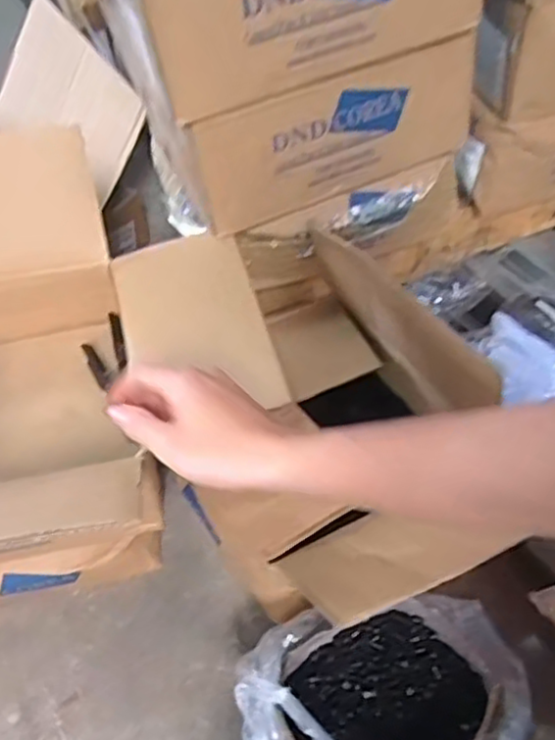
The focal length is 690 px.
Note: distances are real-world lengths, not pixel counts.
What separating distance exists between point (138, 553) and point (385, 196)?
0.488 meters

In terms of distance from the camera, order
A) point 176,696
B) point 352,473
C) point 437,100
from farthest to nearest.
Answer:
point 437,100
point 176,696
point 352,473

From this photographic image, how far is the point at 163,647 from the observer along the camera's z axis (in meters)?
0.726

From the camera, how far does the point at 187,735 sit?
2.176 ft

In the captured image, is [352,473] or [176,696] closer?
[352,473]

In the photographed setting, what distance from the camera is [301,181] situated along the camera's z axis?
0.759 metres

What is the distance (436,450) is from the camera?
1.349ft

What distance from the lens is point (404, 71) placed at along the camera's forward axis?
2.366ft

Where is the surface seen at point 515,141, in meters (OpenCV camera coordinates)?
(0.281, -0.263, 0.862)

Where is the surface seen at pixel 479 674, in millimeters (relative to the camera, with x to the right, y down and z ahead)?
(199, 301, 649)

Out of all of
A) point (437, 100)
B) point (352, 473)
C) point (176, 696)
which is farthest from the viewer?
point (437, 100)

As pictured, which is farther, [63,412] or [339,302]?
[339,302]

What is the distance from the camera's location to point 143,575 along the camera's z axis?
78.0 cm

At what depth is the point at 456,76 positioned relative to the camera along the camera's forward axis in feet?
2.500

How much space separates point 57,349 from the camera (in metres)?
0.795

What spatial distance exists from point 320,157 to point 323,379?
0.777 feet

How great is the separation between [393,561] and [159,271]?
1.271ft

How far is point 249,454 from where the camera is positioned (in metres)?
0.451

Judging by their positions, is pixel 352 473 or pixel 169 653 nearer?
pixel 352 473

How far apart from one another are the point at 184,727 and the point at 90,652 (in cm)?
13.6

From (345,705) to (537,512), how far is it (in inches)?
14.12

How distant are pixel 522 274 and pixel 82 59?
702 millimetres

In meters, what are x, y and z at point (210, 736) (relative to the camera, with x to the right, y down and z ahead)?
(-0.068, 0.374, 0.662)
